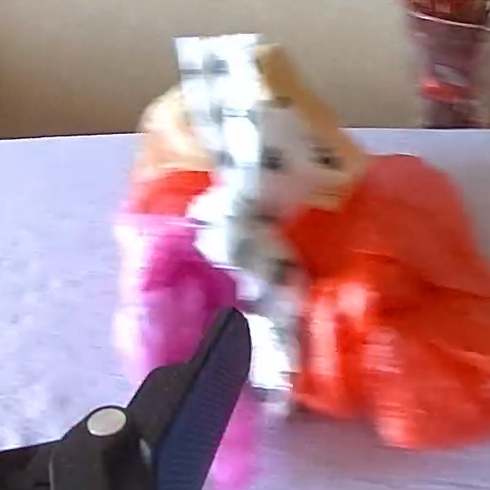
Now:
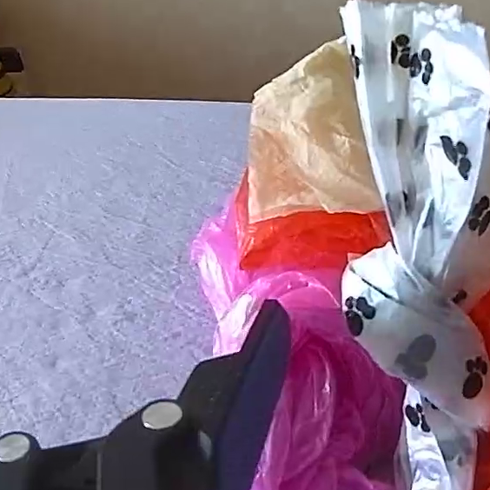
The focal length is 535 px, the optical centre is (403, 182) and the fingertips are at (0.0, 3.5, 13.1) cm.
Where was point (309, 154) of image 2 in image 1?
[176, 140]
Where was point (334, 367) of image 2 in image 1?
[201, 280]
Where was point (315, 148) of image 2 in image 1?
[180, 137]
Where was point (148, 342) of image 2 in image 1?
[89, 299]
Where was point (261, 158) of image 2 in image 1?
[148, 149]
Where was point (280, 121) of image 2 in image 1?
[159, 123]
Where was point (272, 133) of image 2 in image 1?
[155, 131]
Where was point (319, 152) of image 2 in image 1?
[182, 139]
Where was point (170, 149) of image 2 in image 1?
[102, 168]
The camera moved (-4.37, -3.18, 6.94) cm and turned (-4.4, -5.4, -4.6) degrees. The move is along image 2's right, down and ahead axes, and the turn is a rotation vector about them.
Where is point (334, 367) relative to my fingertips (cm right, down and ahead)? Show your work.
Same point in image 1: (201, 280)
Lens distortion: large, but it mostly cancels out here
With the camera's turn undone = (201, 280) rotated by (4.4, 5.4, 4.6) degrees = (253, 222)
Shift in y = 222 - 367 = -145 px
Pixels from centre = 222 - 182 = 40 px
Depth = (focal length · move down - pixels from centre · move ahead) / shift = (535 · (-3.18) - 40 · 6.94) / (-145) = (-1701.3 - 277.6) / (-145) = -1978.9 / (-145) = 13.6 cm
Right of the camera ≈ -1.9 cm
Down from the camera ≈ 5.0 cm
Offset = (right, down, depth) - fingertips = (-1.9, 5.0, 13.6) - (0.0, 3.5, 13.1) = (-1.9, 1.5, 0.5) cm
Is that point where the fingertips would close? maybe
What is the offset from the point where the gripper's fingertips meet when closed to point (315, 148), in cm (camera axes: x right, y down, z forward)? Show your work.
Same point in image 1: (180, 137)
Lens distortion: too large to triangulate
Depth ≈ 13.8 cm
Right of the camera = (x - centre x) · depth / focal length = (315 - 403) · 13.8 / 535 = -2.3 cm
Down from the camera = (y - centre y) · depth / focal length = (148 - 182) · 13.8 / 535 = -0.9 cm
Offset = (right, down, depth) - fingertips = (-2.3, -0.9, 13.8) - (0.0, 3.5, 13.1) = (-2.3, -4.4, 0.7) cm
Is that point where the fingertips would close? no
